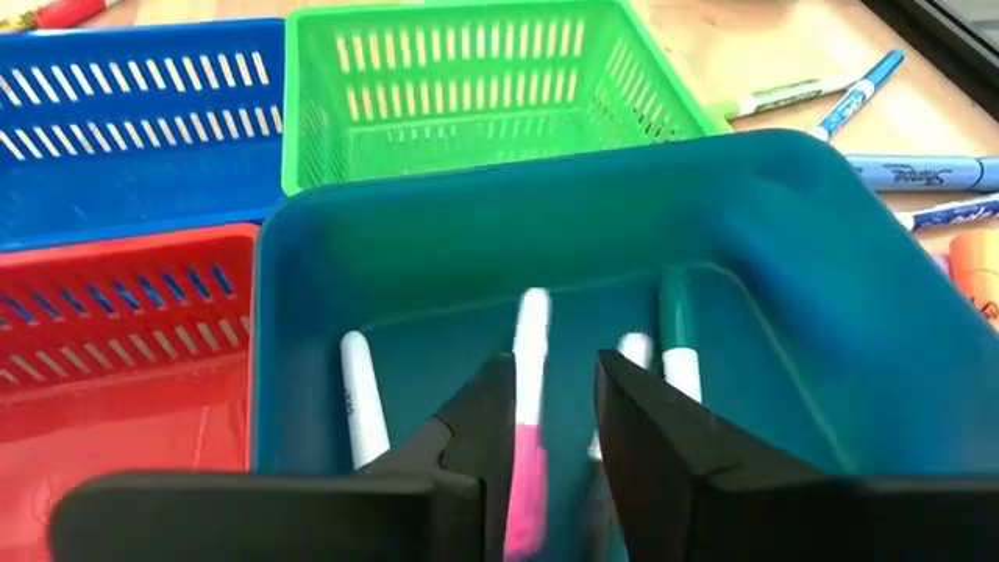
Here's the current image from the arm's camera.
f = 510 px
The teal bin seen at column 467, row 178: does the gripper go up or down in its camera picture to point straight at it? Up.
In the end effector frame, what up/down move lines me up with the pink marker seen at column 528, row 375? Down by 34 mm.
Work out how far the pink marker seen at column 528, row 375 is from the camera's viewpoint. Around 173 mm.
